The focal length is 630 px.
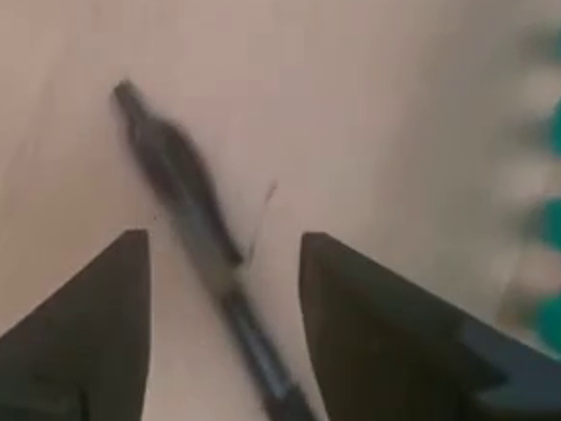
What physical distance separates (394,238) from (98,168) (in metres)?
0.085

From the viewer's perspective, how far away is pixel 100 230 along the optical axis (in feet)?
0.522

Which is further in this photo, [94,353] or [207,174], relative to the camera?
[207,174]

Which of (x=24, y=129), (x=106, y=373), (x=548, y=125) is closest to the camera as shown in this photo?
(x=106, y=373)

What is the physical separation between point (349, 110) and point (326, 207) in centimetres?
2.8

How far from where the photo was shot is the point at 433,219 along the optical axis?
19.3 centimetres

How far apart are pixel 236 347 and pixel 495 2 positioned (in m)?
0.126

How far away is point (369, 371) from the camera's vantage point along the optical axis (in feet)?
0.231

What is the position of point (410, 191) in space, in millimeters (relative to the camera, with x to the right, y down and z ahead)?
(35, -6, 190)

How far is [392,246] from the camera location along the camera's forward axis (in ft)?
0.619

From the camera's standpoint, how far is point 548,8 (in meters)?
0.205

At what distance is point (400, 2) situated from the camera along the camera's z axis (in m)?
0.187

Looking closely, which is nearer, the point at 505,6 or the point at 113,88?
the point at 113,88

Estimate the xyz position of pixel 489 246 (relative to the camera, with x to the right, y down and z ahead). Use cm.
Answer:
(5.9, 1.0, 19.9)

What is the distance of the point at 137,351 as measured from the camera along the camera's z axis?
84mm

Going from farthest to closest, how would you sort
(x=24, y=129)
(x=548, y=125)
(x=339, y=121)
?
(x=548, y=125), (x=339, y=121), (x=24, y=129)

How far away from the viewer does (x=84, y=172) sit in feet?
0.516

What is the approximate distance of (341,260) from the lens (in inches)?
3.86

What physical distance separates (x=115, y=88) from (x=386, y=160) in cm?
7.9

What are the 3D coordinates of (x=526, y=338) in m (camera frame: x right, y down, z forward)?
(0.070, 0.036, 0.204)

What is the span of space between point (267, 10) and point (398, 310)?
4.53 inches

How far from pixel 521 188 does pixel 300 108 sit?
0.072 m
